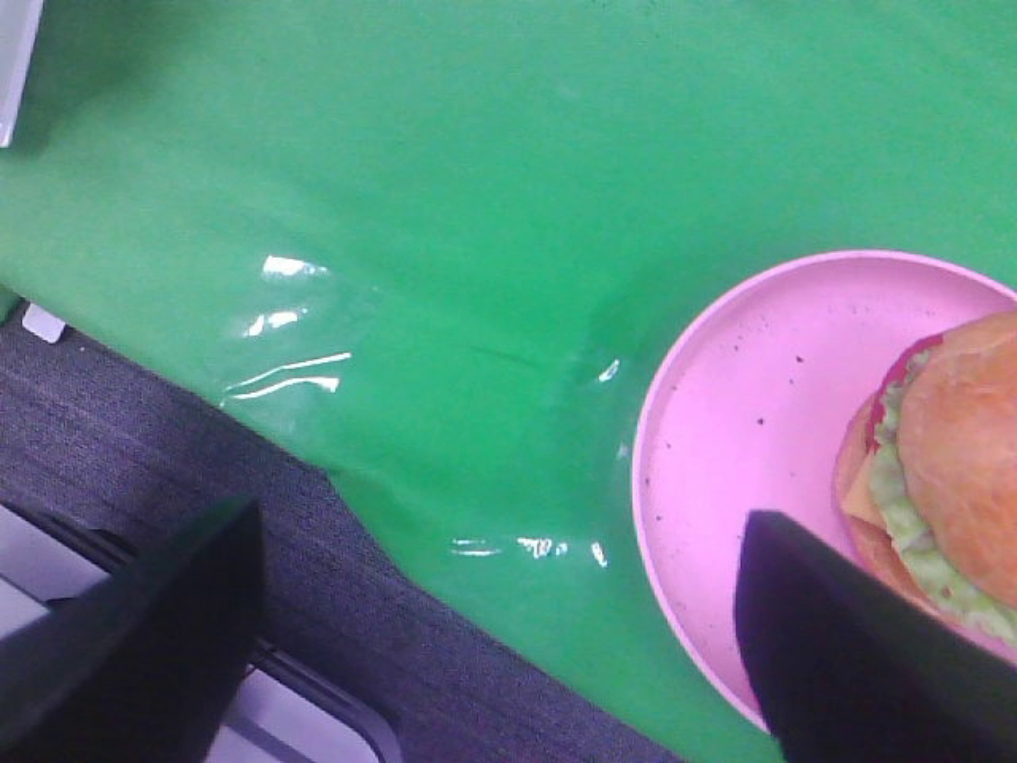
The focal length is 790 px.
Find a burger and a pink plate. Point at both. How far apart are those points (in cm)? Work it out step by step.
Burger: pixel (954, 477), depth ~ 26.5 cm
Pink plate: pixel (747, 414), depth ~ 35.2 cm
Gap in the image plane ~ 4.4 cm
Depth gap = 35.2 - 26.5 = 8.7 cm
Total distance = sqrt(gap in the image plane**2 + depth gap**2) = sqrt(4.4**2 + 8.7**2) = 9.7 cm
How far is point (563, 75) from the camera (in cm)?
40.2
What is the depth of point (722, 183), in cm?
38.7
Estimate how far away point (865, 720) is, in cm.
8.7
